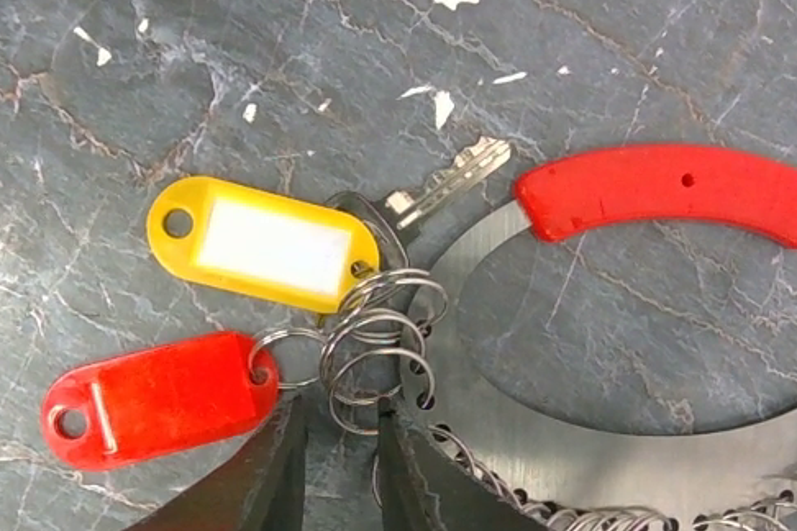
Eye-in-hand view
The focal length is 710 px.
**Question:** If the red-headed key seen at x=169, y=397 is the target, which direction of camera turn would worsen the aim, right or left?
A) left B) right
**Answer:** B

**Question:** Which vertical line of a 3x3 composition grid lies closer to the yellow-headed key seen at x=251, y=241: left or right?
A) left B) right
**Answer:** A

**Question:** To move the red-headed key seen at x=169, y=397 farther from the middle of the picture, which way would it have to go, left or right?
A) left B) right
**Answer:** A

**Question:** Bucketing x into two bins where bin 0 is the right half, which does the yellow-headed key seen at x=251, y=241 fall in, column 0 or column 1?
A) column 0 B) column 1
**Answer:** B

